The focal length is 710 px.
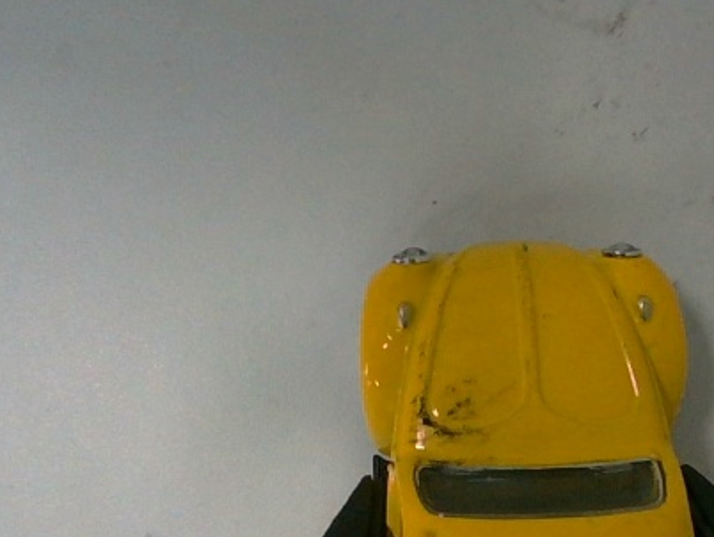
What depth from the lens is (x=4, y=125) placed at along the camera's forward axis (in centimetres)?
14.5

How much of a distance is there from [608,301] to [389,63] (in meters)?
0.07

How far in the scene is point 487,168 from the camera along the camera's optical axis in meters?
0.13

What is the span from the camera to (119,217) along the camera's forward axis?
0.13 meters

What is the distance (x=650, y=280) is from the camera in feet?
0.32

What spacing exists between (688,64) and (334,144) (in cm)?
6.8

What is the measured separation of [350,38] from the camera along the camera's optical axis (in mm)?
138

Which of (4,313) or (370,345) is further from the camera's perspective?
(4,313)

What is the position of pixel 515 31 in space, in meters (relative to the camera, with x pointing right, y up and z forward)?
(0.030, 0.045, 0.135)

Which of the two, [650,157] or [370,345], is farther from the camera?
[650,157]

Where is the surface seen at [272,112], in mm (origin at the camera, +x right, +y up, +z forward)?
(-15, 28, 136)

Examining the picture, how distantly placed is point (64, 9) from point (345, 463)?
10.5cm

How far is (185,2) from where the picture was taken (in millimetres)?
146

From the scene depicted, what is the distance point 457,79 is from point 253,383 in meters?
0.07

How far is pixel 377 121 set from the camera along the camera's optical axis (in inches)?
5.21

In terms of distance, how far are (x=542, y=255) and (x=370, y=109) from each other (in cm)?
5.1

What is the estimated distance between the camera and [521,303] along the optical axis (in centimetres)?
9.1

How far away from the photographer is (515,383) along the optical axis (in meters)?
0.09

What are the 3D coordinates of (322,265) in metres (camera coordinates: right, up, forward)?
(-0.006, 0.000, 0.124)

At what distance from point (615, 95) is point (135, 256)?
0.09 metres
